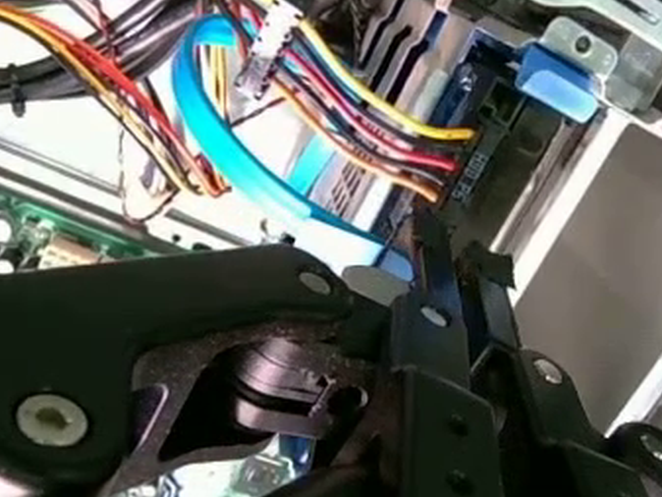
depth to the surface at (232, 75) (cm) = 24.0
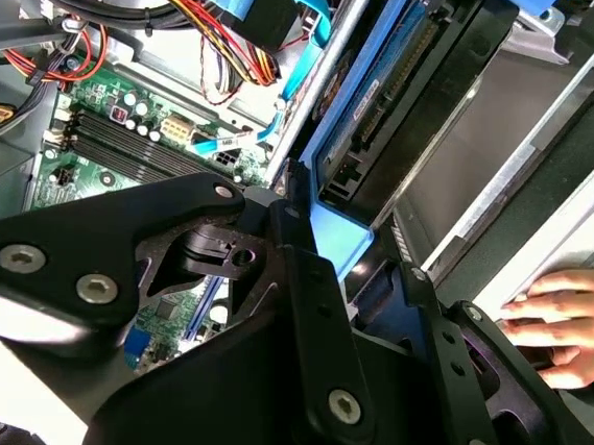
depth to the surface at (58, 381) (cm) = 6.1
